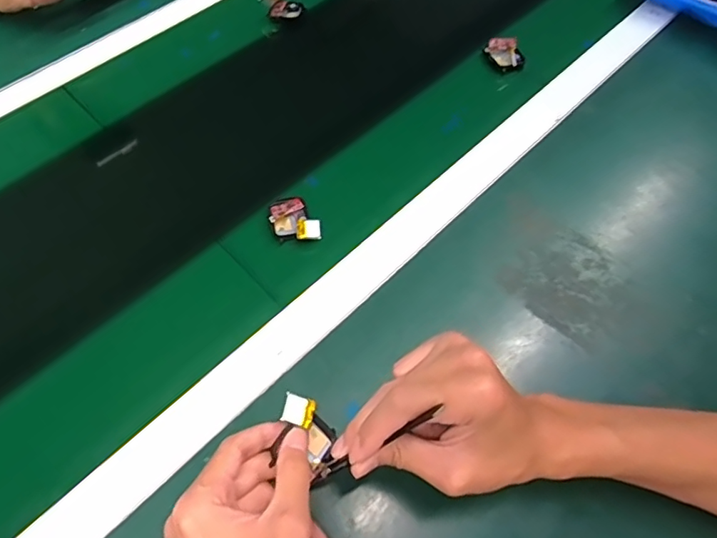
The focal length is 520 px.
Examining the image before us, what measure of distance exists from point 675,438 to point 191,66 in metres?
0.639

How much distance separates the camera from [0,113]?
1.840 feet

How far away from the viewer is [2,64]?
591 mm

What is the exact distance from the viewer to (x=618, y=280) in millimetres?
486

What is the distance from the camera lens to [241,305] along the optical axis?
1.535ft

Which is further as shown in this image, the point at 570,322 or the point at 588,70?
the point at 588,70

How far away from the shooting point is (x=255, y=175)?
0.858m

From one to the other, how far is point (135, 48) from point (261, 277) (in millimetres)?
384

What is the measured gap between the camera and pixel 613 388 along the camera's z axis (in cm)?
44.7

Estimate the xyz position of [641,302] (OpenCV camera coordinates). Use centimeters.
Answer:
(23.5, 2.5, 48.1)

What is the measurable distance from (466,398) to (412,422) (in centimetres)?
3.3

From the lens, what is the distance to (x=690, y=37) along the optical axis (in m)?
0.654

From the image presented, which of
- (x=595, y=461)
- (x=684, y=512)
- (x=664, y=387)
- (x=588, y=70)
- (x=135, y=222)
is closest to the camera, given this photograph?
(x=595, y=461)

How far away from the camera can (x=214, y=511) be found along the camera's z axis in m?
0.299

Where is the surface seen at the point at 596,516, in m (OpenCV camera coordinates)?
(0.156, 0.163, 0.391)

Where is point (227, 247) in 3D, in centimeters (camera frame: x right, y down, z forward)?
(-12.4, -2.0, 47.7)

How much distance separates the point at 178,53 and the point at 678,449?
2.130 ft

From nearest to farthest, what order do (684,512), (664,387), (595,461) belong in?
(595,461) < (684,512) < (664,387)

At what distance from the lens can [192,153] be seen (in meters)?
0.841

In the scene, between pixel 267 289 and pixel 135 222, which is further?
pixel 135 222

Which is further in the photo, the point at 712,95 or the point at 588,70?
the point at 588,70

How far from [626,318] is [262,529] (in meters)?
0.343

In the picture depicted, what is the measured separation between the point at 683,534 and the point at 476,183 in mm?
528
